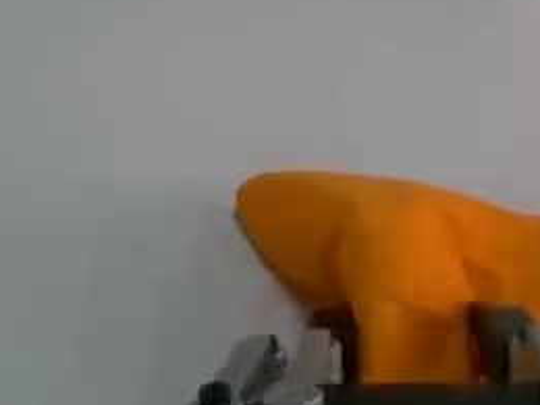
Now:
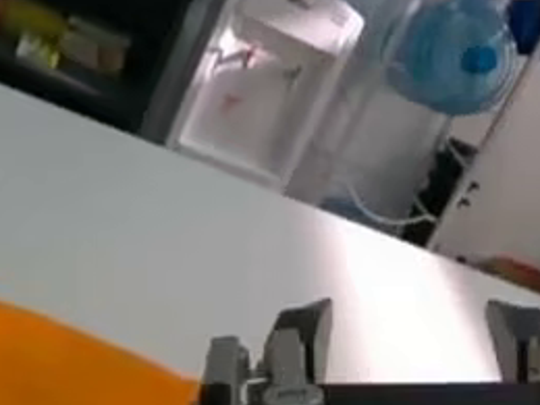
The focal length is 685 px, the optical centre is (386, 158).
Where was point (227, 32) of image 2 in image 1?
out of view
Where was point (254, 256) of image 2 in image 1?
[538, 21]
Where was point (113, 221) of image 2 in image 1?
[438, 2]
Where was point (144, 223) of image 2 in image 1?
[455, 0]
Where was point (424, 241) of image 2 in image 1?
out of view
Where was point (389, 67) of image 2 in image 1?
out of view
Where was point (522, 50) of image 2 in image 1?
out of view
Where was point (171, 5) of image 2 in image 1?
out of view
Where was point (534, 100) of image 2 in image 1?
out of view
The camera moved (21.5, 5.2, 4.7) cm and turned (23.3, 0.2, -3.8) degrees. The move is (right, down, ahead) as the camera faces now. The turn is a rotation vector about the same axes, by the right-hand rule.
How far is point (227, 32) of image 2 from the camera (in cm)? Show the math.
Same point in image 1: out of view, so can't triangulate
Depth: about 145.7 cm
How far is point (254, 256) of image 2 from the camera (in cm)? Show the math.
Same point in image 1: (538, 21)
Lens distortion: small
With the camera's turn undone = (538, 21) rotated by (-23.3, -0.2, 3.8) degrees = (536, 314)
Parallax in x = 536 - 254 = 282 px
Pixels from centre = 536 - 386 = 150 px
Depth = (focal length * move right - pixels from centre * move ahead) / parallax = (685 * 21.5 - 150 * 4.7) / 282 = (14727.5 - 705) / 282 = 14022.5 / 282 = 49.7 cm
